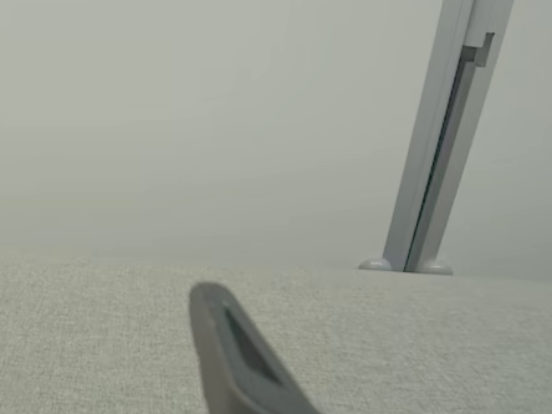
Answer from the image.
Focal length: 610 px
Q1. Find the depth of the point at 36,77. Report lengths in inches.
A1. 26.1 in

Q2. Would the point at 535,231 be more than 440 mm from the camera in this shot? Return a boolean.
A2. true

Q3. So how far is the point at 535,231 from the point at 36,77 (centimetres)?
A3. 60.7 cm

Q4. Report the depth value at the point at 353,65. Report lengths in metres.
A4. 0.711 m

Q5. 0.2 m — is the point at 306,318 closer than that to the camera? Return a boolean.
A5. false

